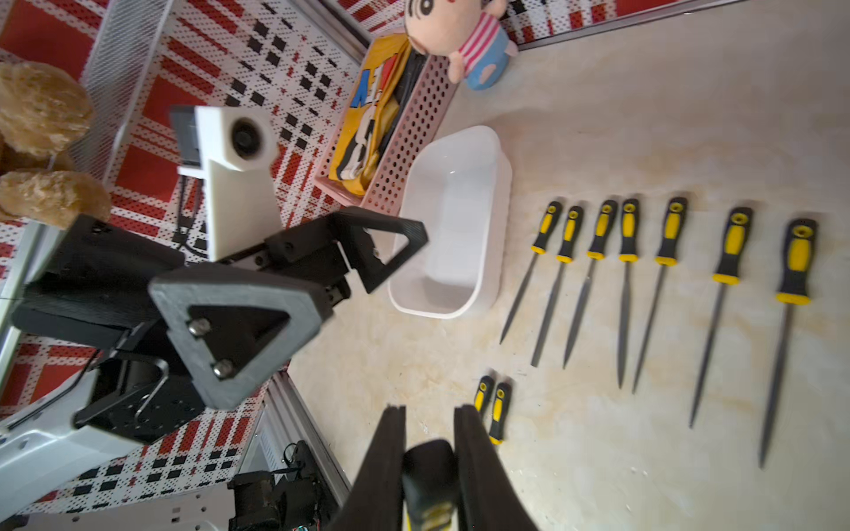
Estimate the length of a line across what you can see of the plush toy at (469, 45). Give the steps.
Actual size ≈ 16.2 cm
Opposite edges: (412, 45), (516, 45)
Size in the image = 516 − 412 = 104 px
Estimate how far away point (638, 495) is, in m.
0.26
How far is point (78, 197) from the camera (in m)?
0.32
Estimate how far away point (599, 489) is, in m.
0.27
